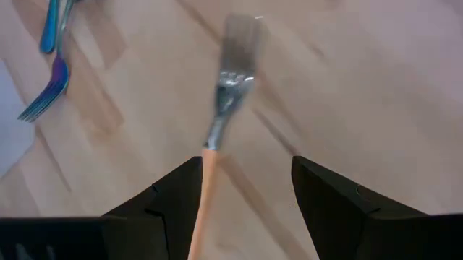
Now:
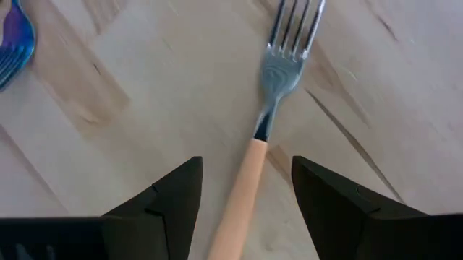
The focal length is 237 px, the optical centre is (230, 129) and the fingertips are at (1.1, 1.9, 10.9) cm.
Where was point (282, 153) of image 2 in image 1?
[233, 160]
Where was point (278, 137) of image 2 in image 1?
[228, 147]
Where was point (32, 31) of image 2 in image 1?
[67, 70]
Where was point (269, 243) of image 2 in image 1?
[221, 242]
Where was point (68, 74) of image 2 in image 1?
[86, 99]
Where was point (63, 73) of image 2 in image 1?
[83, 98]
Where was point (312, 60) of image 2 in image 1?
[257, 82]
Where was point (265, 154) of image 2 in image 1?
[216, 161]
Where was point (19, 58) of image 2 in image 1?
[58, 89]
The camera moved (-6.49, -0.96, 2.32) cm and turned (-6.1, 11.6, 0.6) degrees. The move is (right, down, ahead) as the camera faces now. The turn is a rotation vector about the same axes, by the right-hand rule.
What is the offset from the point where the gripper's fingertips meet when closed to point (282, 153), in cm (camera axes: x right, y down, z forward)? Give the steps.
Match in image 1: (233, 160)
Lens distortion: small
Corrected for the turn = (233, 160) rotated by (6.1, -11.6, -0.6) degrees = (185, 135)
Disparity in x = 185 − 282 = -97 px
Pixels from centre = 185 − 230 = -45 px
Depth = (focal length × move right − pixels from centre × move ahead) / disparity = (237 × (-6.49) − (-45) × 2.32) / (-97) = (-1538.13 − (-104.4)) / (-97) = -1433.73 / (-97) = 14.8 cm
Right of the camera = (x − centre x) × depth / focal length = (282 − 230) × 14.8 / 237 = 3.2 cm
Down from the camera = (y − centre y) × depth / focal length = (153 − 129) × 14.8 / 237 = 1.5 cm
Offset = (right, down, depth) − fingertips = (3.2, 1.5, 14.8) − (1.1, 1.9, 10.9) = (2.1, -0.4, 3.9) cm
Between the fingers? no
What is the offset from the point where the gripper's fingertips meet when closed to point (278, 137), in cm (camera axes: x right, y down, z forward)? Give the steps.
Match in image 1: (228, 147)
Lens distortion: small
Corrected for the turn = (228, 147) rotated by (6.1, -11.6, -0.6) degrees = (179, 122)
Disparity in x = 179 − 278 = -99 px
Pixels from centre = 179 − 230 = -51 px
Depth = (focal length × move right − pixels from centre × move ahead) / disparity = (237 × (-6.49) − (-51) × 2.32) / (-99) = (-1538.13 − (-118.32)) / (-99) = -1419.81 / (-99) = 14.3 cm
Right of the camera = (x − centre x) × depth / focal length = (278 − 230) × 14.3 / 237 = 2.9 cm
Down from the camera = (y − centre y) × depth / focal length = (137 − 129) × 14.3 / 237 = 0.5 cm
Offset = (right, down, depth) − fingertips = (2.9, 0.5, 14.3) − (1.1, 1.9, 10.9) = (1.8, -1.4, 3.4) cm
Between the fingers? no
